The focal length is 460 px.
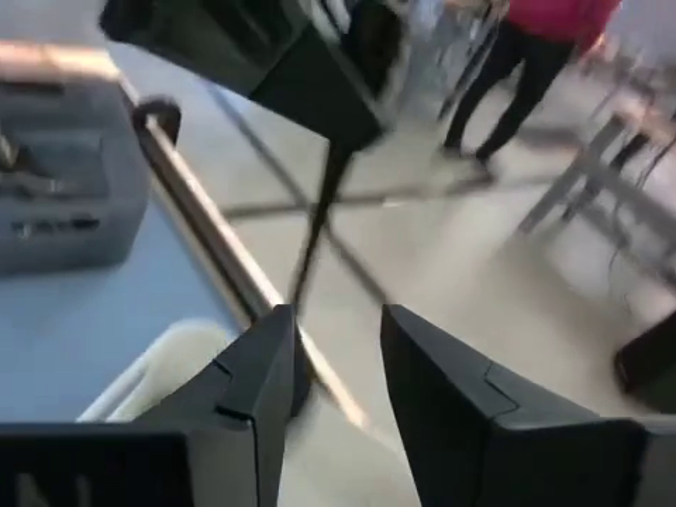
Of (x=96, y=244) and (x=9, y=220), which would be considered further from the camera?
(x=96, y=244)

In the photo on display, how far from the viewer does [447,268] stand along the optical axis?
2.12 m

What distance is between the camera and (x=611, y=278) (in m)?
2.69

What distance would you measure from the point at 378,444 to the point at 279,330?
0.22 m

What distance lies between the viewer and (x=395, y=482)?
28.1 centimetres

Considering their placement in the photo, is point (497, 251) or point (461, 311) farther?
point (497, 251)

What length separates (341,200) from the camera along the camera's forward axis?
7.204 feet

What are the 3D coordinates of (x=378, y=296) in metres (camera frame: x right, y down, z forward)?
(0.152, 0.167, 1.796)

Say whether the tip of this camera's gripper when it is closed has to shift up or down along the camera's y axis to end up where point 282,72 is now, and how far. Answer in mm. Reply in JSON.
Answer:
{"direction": "up", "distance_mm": 73}

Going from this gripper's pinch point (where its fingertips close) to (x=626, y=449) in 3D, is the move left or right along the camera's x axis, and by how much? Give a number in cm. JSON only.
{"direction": "right", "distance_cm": 2.2}

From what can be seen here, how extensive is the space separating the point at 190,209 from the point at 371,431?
0.938ft

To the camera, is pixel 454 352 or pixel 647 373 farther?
pixel 647 373

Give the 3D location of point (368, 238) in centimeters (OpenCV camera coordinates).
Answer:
(13.0, -6.5, 204.8)

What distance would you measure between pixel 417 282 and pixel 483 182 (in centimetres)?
130.1

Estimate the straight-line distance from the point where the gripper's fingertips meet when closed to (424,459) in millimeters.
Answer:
35

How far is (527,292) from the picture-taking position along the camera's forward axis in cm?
224.9

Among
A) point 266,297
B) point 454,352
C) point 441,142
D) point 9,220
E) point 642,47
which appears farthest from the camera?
point 642,47

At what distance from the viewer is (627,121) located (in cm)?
220.9

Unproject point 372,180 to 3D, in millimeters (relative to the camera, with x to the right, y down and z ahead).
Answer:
(178, -383, 2451)

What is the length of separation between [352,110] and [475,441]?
0.10m

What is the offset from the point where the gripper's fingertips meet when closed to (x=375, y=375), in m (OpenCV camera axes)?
(0.116, 0.378, 1.398)

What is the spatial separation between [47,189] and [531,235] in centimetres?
267.1

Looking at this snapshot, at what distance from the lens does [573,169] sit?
2.48 metres

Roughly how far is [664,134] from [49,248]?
7.984ft

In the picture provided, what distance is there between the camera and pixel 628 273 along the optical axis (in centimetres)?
276.0

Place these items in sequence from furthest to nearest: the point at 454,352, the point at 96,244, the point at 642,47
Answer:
1. the point at 642,47
2. the point at 96,244
3. the point at 454,352

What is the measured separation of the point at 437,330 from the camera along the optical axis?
9.2cm
